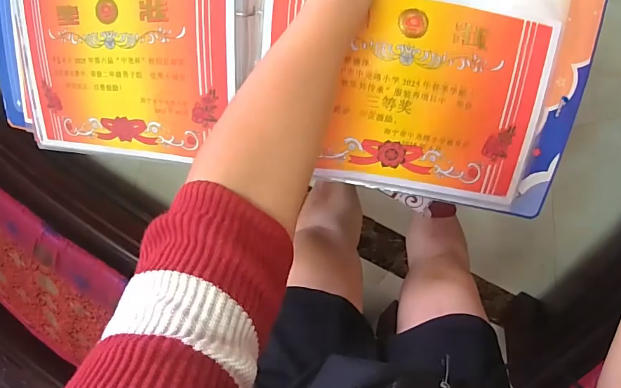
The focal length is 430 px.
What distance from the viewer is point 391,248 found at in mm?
1200

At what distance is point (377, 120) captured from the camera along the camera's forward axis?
0.443 meters

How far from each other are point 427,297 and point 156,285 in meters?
0.459

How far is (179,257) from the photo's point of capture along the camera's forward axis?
0.244 metres

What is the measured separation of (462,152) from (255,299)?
292 millimetres

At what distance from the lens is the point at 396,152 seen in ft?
1.503

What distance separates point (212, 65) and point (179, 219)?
0.700ft

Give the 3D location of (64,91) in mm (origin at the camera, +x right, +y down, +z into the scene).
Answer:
(-308, -123, 464)

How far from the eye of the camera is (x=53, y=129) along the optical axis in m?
0.505

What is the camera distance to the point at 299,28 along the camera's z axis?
31.1cm

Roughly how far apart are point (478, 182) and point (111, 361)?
1.294ft

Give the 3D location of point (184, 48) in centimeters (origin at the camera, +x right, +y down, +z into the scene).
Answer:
(-13.0, -14.6, 40.9)

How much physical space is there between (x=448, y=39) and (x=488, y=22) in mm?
43

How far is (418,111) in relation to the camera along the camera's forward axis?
1.404 ft

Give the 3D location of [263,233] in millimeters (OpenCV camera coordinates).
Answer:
(-31, 25, 279)

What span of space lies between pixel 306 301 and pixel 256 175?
1.070 feet

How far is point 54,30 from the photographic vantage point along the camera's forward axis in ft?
1.374

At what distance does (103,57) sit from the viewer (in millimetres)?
429
